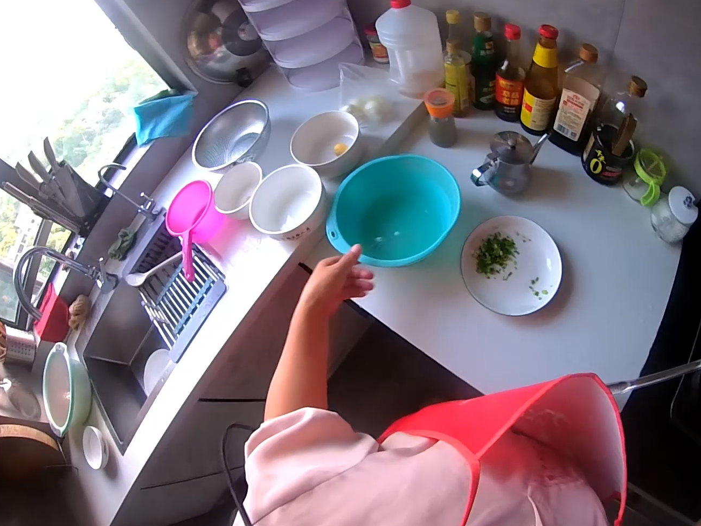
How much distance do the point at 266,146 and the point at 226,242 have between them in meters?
0.265

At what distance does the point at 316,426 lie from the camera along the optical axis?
13.73 inches

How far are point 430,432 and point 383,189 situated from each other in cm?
43.5

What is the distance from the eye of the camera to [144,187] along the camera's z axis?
829 millimetres

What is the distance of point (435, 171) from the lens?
0.592 metres

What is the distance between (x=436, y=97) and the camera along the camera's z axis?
0.590 metres

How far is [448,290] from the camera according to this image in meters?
0.569

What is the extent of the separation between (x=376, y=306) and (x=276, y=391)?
9.79 inches

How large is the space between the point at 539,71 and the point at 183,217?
809 millimetres

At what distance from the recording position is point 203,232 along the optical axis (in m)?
0.701

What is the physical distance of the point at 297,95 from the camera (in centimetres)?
83.8

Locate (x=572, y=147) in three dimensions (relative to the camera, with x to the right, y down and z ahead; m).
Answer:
(0.494, -0.262, 0.588)

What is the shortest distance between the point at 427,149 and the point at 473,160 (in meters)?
0.111

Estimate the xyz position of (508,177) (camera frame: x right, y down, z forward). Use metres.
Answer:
(0.298, -0.164, 0.565)

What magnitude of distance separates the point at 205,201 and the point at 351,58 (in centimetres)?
54.6

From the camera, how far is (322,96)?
814 millimetres

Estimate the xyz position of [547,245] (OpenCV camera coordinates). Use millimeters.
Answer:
(348, -32, 514)

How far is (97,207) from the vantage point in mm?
748
